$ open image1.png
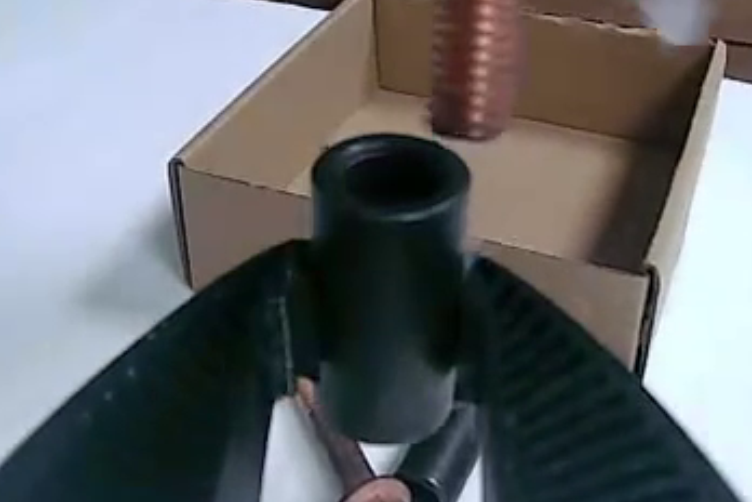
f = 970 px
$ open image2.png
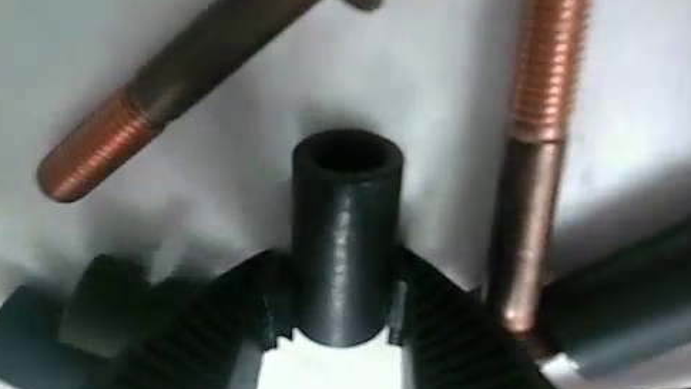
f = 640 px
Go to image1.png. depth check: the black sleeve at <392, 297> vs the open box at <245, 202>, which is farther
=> the open box
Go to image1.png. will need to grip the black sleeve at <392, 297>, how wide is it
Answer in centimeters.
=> 2.0 cm
